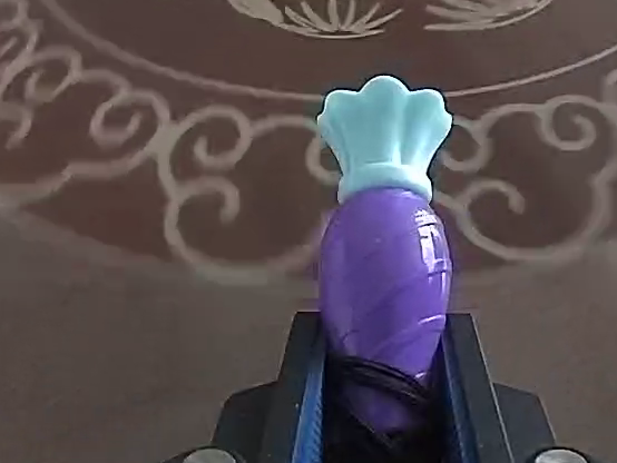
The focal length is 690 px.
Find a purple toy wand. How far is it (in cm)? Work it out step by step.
Pixel: (382, 256)
Opposite edges: (327, 228), (443, 229)
Size in the image = sqrt((443 - 327)**2 + (229 - 228)**2) = 116 px
Actual size ~ 1.9 cm
Distance = focal length * actual size / size in the image = 690 * 1.9 / 116 = 11.3 cm
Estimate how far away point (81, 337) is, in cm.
13.7
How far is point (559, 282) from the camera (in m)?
0.150
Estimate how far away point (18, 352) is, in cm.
13.3
